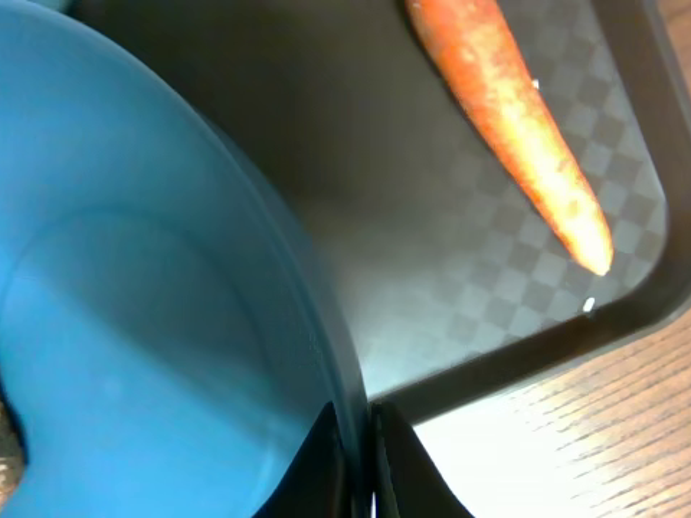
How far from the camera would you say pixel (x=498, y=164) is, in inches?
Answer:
7.6
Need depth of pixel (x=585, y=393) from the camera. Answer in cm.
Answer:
20.2
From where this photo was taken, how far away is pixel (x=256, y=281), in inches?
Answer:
4.3
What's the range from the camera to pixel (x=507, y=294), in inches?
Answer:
7.8
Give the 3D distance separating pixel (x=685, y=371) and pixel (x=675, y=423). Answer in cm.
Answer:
2.4
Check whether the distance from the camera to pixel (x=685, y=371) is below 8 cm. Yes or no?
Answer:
No
